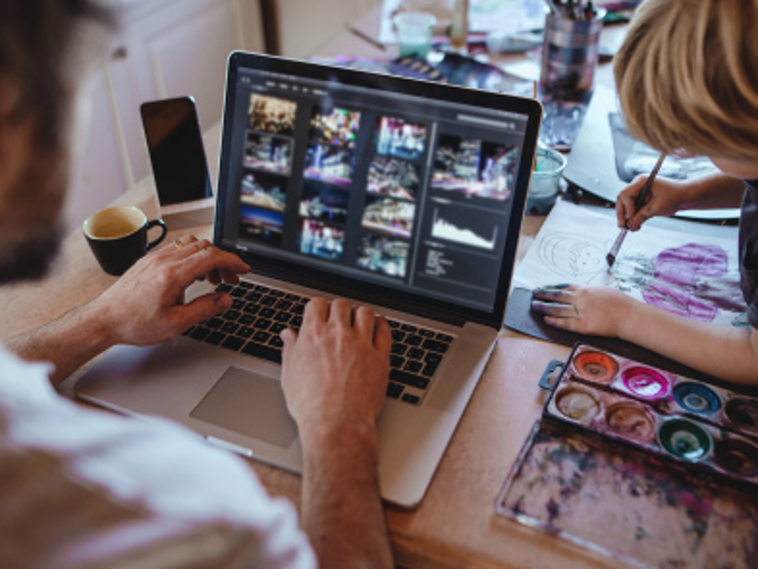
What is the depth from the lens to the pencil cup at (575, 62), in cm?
143.8
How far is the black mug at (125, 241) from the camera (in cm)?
98.7
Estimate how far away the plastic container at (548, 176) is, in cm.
111.6
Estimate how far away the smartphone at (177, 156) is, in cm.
104.8
